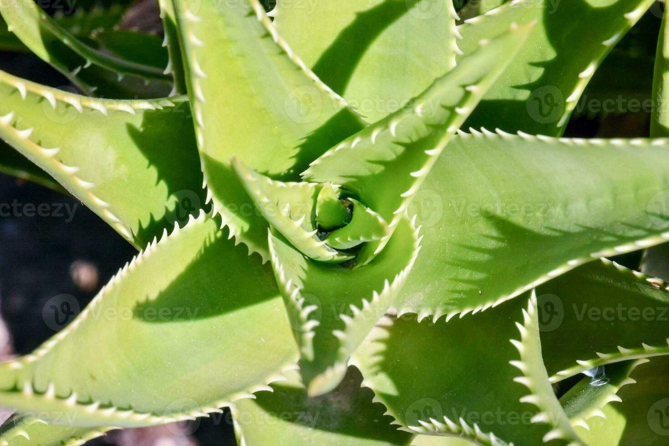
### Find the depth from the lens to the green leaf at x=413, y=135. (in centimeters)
51.5 cm

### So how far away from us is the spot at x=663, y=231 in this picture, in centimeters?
52.8 cm

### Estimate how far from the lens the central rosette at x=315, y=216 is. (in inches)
23.4 in

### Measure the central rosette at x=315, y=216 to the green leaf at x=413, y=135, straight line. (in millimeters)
106 mm

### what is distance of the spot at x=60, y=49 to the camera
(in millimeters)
711 mm

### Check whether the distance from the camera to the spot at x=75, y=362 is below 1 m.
yes

